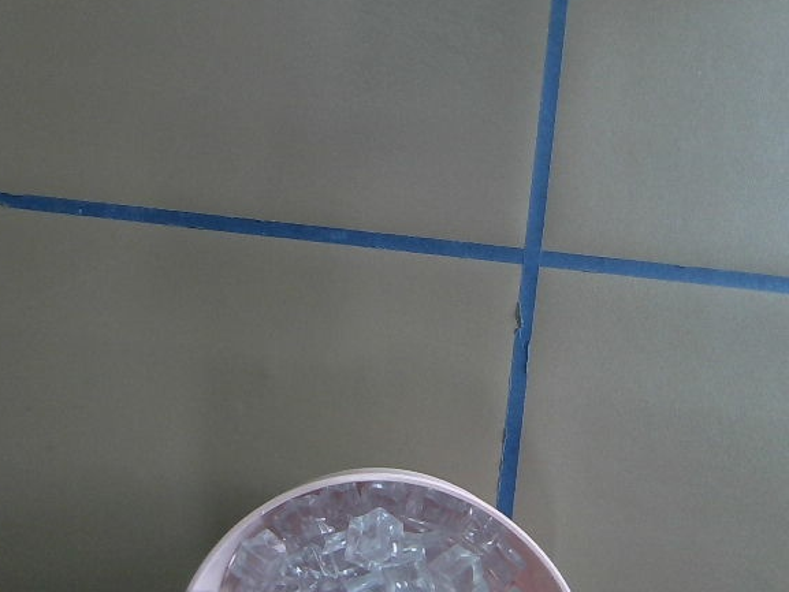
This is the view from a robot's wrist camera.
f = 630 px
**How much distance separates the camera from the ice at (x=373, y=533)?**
Around 0.317 m.

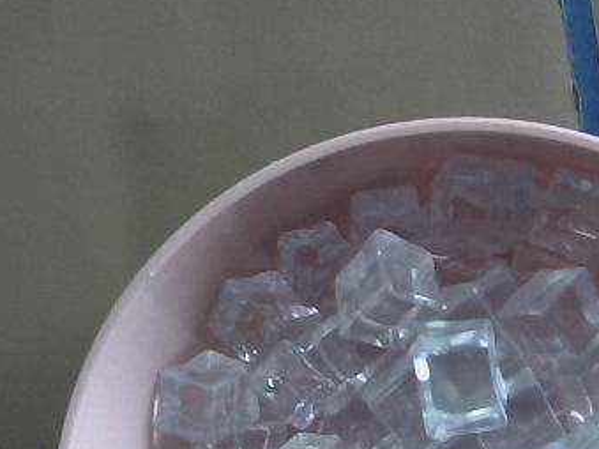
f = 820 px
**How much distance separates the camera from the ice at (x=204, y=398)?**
Around 0.241 m.

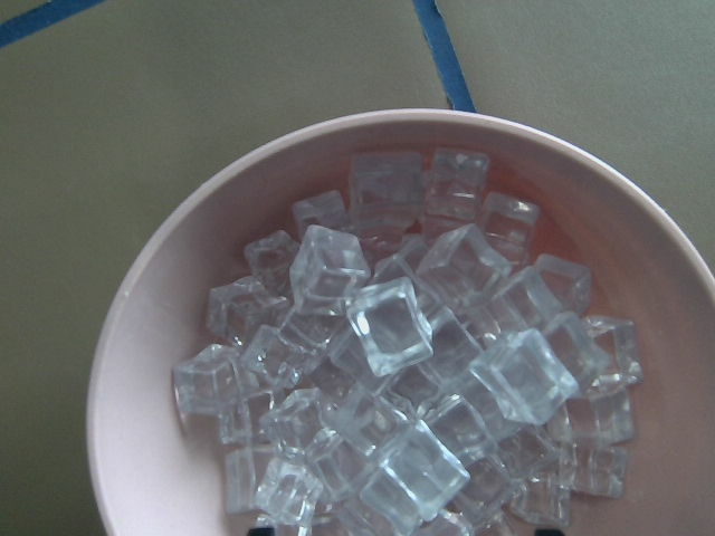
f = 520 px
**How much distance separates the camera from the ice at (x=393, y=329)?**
Around 0.172 m.

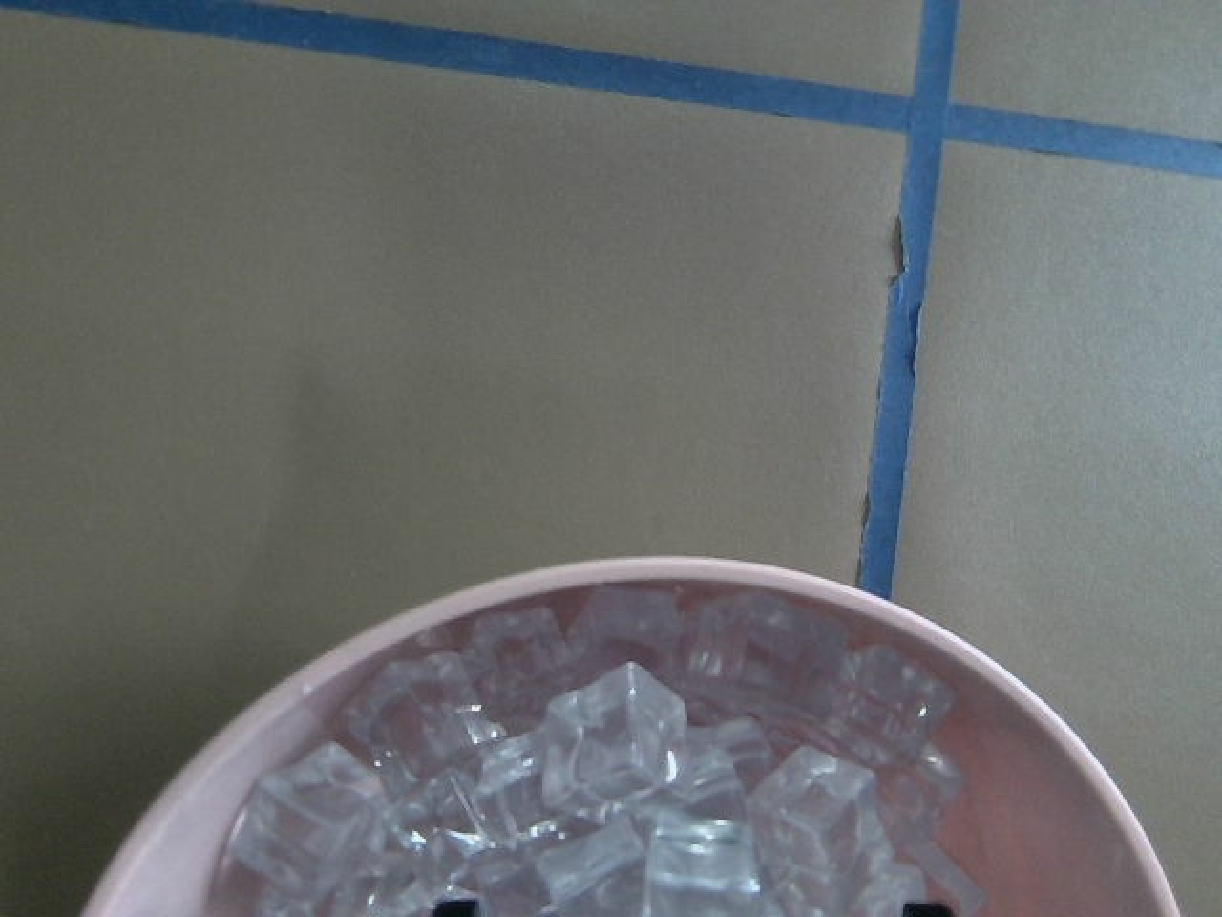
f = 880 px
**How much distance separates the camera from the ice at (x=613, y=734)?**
Around 0.170 m.

